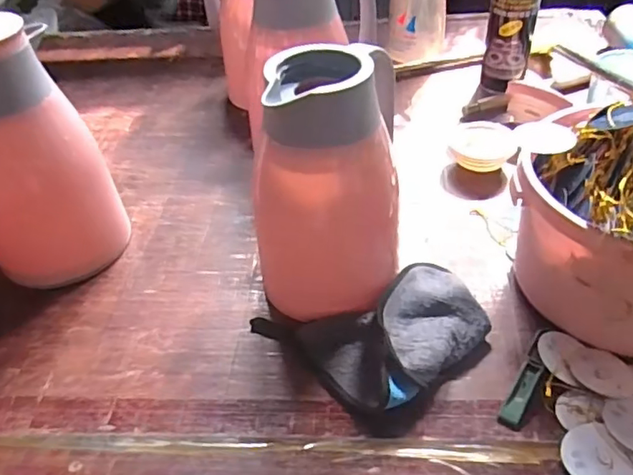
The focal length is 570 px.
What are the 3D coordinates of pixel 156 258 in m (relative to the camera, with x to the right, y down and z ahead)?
(-0.175, 0.023, 0.626)

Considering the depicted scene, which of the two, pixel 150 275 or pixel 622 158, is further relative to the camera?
pixel 150 275

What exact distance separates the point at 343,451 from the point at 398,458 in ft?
0.139

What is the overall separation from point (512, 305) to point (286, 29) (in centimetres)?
39.3

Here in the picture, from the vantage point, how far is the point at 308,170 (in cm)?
46.5

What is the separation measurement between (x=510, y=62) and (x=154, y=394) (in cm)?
66.2

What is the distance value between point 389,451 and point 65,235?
381 mm

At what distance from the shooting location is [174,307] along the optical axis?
1.862ft

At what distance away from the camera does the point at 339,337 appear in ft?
1.710

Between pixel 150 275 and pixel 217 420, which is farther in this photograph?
pixel 150 275

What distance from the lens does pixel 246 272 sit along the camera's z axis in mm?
597

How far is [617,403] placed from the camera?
0.445m

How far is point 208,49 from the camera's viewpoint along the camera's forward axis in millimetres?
1040

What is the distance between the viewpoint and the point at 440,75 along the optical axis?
0.931 m

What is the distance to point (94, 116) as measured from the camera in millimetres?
872

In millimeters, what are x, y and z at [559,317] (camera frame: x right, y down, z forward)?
(215, 71, 505)

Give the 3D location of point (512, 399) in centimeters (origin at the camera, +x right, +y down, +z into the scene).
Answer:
(15.8, 13.1, 46.0)

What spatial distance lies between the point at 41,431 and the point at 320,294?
25.9 centimetres

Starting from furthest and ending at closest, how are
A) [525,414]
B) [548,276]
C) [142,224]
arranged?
[142,224] → [548,276] → [525,414]

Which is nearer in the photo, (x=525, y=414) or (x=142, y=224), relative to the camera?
(x=525, y=414)

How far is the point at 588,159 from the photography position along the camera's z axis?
0.492 metres

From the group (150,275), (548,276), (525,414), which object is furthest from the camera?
(150,275)

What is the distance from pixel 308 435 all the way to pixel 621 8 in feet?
2.817
